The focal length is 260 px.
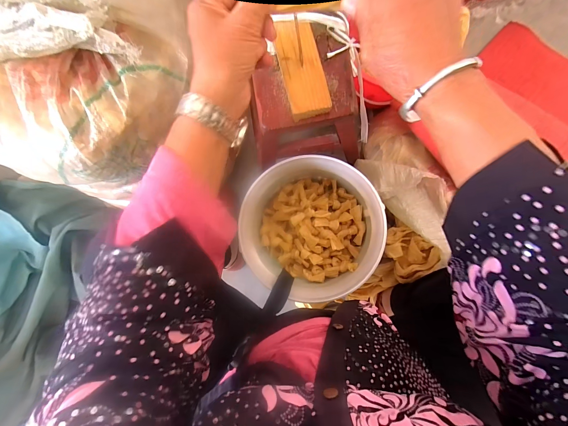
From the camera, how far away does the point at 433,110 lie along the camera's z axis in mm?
210

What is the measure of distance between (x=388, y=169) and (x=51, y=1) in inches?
21.53

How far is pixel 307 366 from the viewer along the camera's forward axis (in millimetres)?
274

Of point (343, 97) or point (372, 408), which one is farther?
point (343, 97)

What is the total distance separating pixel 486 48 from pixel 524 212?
0.755 meters

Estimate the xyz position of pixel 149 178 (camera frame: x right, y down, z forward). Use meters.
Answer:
(-0.110, -0.028, 0.213)

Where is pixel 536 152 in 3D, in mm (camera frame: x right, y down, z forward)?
(177, -43, 183)

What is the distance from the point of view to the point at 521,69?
0.663 m

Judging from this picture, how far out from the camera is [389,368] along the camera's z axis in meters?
0.277

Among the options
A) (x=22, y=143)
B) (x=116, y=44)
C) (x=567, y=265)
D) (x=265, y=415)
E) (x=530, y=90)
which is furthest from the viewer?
(x=530, y=90)

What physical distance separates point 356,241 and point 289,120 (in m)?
0.343

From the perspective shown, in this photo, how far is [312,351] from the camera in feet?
0.942

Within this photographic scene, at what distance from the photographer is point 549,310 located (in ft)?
0.583

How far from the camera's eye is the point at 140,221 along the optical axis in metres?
0.207

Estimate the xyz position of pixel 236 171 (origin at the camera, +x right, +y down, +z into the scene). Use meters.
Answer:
(-0.130, -0.114, 0.709)

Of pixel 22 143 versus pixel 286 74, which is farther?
pixel 22 143

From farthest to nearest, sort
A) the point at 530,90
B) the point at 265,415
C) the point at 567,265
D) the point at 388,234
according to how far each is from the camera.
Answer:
the point at 530,90 → the point at 388,234 → the point at 265,415 → the point at 567,265

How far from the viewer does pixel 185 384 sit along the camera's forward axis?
21.2 cm

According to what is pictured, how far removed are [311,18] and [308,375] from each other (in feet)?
1.291

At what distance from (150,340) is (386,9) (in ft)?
1.002

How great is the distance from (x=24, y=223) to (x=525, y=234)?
955 mm

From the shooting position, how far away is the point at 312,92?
0.291 metres

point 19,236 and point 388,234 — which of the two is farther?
point 19,236
